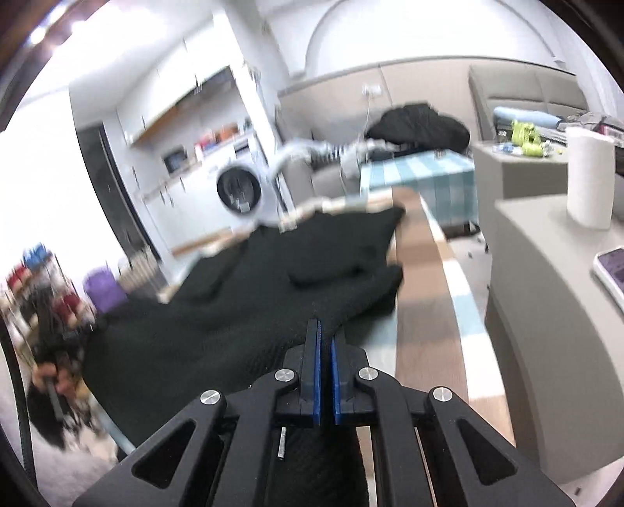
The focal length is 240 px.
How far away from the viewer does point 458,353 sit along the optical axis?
0.632 ft

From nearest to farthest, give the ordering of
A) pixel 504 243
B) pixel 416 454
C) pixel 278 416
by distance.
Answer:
1. pixel 416 454
2. pixel 278 416
3. pixel 504 243

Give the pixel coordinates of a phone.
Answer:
[612,269]

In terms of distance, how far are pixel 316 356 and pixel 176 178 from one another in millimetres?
2887

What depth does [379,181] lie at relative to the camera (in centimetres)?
112.8

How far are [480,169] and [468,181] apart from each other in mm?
254

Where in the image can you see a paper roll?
[589,175]

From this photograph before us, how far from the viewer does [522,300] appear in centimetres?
23.2

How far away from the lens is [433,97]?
1.92 metres

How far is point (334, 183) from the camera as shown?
1.75 m

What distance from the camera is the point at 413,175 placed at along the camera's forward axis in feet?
3.49

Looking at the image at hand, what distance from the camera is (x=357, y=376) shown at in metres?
0.08

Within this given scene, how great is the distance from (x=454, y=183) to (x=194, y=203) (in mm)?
2494

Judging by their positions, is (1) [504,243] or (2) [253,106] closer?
(1) [504,243]

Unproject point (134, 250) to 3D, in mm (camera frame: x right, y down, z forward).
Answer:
(-2636, -244, 2617)

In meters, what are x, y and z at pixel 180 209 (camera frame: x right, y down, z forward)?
(-1.665, -0.692, 2.420)

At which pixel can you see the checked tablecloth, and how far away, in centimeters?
(424, 312), 25.3 centimeters

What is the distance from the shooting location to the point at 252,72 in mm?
1581

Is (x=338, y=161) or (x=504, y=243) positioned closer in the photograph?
(x=504, y=243)

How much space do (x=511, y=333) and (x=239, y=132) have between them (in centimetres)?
253.7
